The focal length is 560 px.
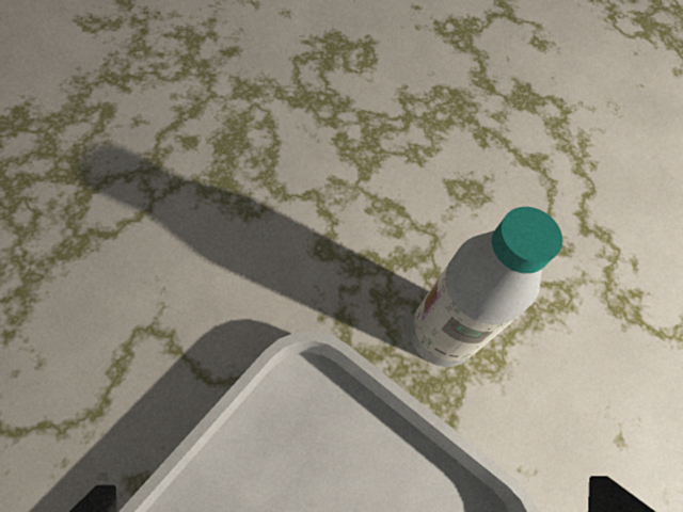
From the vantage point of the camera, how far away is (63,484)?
325mm

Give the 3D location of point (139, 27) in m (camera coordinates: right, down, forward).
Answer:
(-0.177, -0.200, 0.489)

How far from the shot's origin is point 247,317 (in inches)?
15.11

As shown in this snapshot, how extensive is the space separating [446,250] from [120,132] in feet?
0.888

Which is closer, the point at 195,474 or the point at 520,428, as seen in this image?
the point at 195,474

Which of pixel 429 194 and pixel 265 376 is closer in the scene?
pixel 265 376

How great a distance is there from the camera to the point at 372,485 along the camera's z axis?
13.49 inches

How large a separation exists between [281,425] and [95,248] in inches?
7.10

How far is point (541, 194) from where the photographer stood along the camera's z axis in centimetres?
46.1

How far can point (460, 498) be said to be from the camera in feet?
1.134

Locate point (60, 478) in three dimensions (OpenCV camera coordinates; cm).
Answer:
(-16.5, 13.0, 32.7)

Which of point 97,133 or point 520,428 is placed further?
point 97,133

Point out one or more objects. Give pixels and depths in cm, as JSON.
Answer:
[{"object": "bottle", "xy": [485, 287], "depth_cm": 28.5}]

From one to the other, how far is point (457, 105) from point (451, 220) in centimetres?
12.0

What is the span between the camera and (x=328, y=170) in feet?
1.463

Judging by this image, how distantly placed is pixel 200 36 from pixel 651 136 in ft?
1.360

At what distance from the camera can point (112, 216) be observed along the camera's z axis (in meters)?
0.405

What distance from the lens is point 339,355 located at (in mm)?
358
